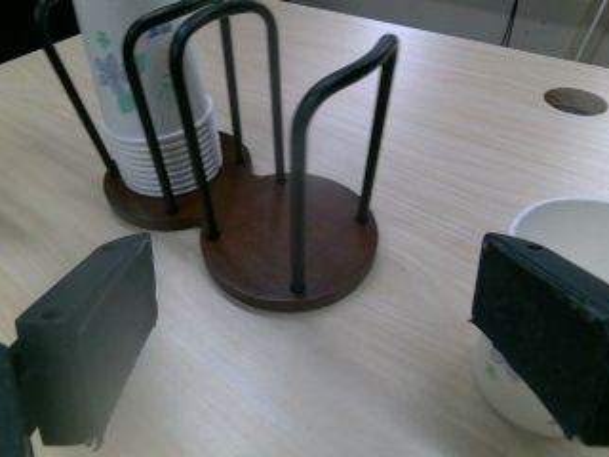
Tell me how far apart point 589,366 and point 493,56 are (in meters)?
0.451

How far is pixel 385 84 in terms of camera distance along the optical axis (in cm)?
18.8

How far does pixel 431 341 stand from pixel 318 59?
337mm

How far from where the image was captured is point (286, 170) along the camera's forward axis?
310 millimetres

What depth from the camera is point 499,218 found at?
27.3 centimetres

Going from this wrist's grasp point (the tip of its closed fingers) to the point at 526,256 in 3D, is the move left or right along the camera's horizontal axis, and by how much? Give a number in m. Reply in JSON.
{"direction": "right", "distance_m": 0.043}

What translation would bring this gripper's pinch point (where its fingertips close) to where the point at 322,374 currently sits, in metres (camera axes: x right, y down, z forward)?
(0.007, 0.063, 0.086)

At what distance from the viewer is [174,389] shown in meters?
0.193

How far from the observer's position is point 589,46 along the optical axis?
1216 mm

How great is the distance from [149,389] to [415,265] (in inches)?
6.23

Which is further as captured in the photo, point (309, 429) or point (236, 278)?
point (236, 278)

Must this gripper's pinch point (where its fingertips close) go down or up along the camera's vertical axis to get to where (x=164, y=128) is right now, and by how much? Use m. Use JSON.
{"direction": "up", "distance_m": 0.065}

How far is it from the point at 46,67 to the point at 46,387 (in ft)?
1.663

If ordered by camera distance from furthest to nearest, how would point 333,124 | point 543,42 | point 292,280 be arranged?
point 543,42
point 333,124
point 292,280

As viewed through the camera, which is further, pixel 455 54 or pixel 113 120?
pixel 455 54

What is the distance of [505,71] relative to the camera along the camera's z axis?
0.416 m

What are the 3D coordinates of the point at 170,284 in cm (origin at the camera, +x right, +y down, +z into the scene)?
(-7.8, 3.3, 23.6)

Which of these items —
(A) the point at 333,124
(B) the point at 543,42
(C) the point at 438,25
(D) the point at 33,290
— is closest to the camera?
(D) the point at 33,290

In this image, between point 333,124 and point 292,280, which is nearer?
point 292,280

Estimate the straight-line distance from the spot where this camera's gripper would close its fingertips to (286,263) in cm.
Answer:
12.1

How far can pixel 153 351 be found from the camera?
0.677ft

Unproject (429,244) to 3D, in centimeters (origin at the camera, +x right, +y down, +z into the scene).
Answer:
(7.6, 1.0, 25.7)

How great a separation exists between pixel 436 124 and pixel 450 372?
0.722 ft

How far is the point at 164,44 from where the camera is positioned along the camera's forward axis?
216mm

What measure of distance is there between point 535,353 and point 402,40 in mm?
464

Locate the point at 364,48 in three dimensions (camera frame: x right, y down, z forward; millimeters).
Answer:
(66, -200, 463)

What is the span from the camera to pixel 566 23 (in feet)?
3.945
